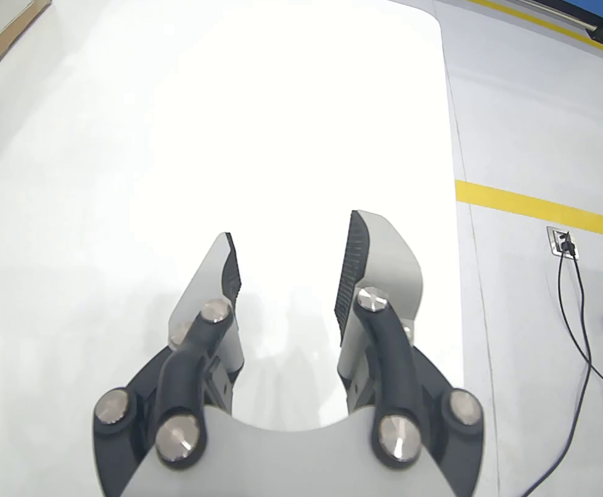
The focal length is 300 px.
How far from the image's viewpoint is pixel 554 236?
3.425 feet

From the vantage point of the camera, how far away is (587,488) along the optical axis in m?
0.734

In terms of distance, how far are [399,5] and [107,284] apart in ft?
1.481

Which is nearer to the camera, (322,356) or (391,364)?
(391,364)

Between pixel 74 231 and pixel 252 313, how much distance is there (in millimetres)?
132

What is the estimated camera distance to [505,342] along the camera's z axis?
853 mm

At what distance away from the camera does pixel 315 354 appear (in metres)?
0.191

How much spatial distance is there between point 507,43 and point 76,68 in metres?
2.213

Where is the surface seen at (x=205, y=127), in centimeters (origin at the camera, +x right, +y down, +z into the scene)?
(-8.1, -9.8, 23.6)

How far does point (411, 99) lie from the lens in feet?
0.925

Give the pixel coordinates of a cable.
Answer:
(578,327)

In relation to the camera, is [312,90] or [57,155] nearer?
[57,155]

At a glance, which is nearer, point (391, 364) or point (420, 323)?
point (391, 364)

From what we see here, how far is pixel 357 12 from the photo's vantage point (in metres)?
0.328

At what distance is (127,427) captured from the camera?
67 mm

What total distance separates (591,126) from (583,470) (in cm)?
158.2

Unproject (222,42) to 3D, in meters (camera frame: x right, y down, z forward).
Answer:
(-0.081, -0.204, 0.275)

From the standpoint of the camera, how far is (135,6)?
0.920 feet
